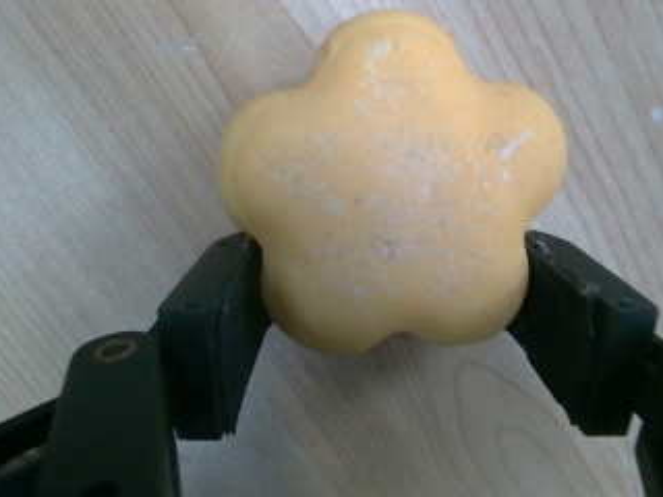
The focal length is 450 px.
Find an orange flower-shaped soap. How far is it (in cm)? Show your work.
Pixel: (390, 168)
Opposite edges: (254, 102), (523, 292)
Size in pixels = √((523 − 254)² + (292 − 102)²) = 329 px
True size ≈ 5.6 cm
Distance from the camera = focal length × true size / size in pixels = 450 × 5.6 / 329 = 7.7 cm
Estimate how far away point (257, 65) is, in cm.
10.6
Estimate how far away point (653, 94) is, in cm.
11.1
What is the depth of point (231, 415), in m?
0.071
